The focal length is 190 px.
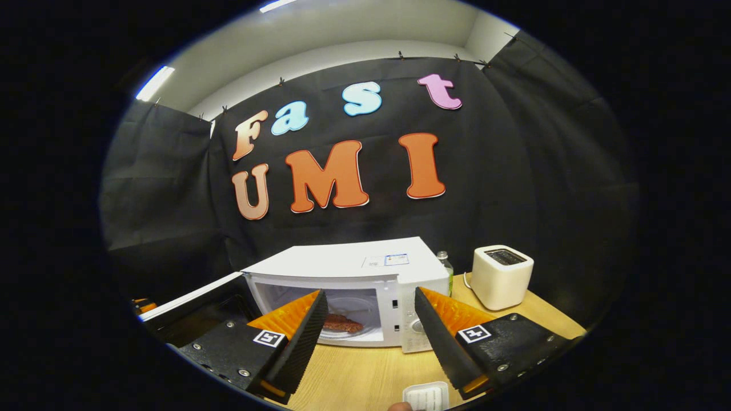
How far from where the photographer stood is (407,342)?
0.252 m

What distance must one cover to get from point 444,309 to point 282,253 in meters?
0.513

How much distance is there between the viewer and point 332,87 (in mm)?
774

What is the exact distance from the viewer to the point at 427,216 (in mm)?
740

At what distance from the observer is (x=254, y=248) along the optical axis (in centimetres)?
90.7

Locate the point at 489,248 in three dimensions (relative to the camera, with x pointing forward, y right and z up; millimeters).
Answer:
(516, 417, -148)

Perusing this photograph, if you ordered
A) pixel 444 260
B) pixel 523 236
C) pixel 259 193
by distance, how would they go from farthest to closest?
pixel 259 193 → pixel 523 236 → pixel 444 260

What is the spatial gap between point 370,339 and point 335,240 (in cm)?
55.6

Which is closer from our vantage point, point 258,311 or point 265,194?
point 258,311

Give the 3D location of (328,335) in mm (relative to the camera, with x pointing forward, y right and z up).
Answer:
(339, -93, -344)

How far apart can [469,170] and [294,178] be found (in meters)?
0.803

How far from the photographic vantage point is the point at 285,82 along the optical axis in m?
0.817

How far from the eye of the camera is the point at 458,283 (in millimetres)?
581

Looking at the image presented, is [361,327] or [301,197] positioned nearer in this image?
[361,327]

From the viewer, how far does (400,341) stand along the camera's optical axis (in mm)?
264

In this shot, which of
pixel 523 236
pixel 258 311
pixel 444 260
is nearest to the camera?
pixel 258 311

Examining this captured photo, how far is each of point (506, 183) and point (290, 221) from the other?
1068mm

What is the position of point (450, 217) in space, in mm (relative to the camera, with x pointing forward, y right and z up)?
(724, 357, -38)

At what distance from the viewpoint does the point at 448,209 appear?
28.53 inches

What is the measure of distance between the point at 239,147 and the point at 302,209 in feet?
2.095

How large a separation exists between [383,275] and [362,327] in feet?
0.733

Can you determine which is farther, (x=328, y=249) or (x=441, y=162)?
(x=441, y=162)

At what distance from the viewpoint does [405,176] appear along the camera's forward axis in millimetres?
747
